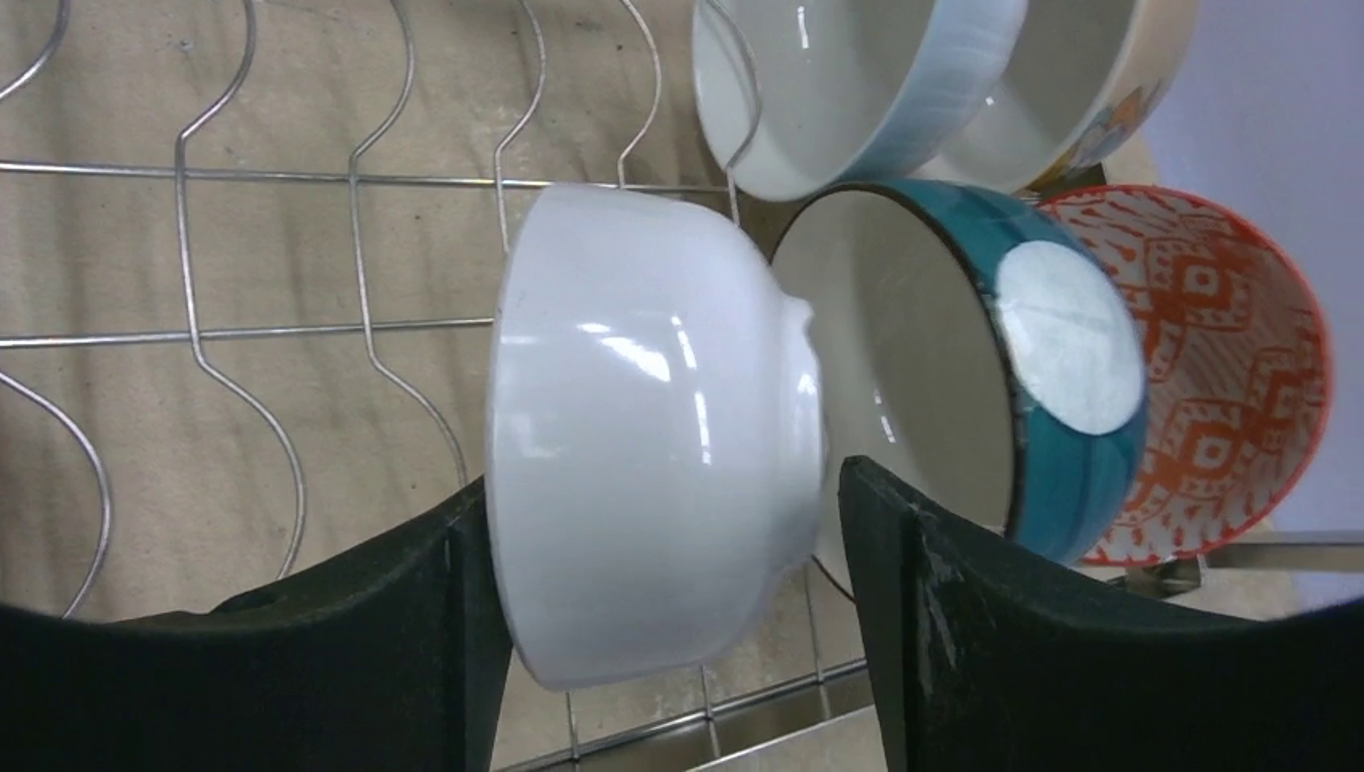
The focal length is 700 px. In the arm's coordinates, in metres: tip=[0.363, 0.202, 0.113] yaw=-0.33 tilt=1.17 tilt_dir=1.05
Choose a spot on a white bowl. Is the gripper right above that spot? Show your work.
White bowl: pixel (644, 322)
Going straight down, the gripper lands at: (687, 468)
Error right in the image ≈ -0.025 m
Error up in the image ≈ 0.016 m
Image right, in the arm's axes = (cos(yaw), sin(yaw)) = (cos(-0.33), sin(-0.33)) = (0.946, -0.324)
Image up, in the arm's axes = (-sin(yaw), cos(yaw)) = (0.324, 0.946)
Move = error right × image right + error up × image up = -0.025 × (0.946, -0.324) + 0.016 × (0.324, 0.946) = (-0.018, 0.023) m
Target = tip + move = (0.363, 0.202) + (-0.018, 0.023) = (0.345, 0.225) m
Distance to move = √((-0.018)² + 0.023²) = 0.029 m
Lined up (within 0.02 m)? 0.029 ≥ 0.02, so no
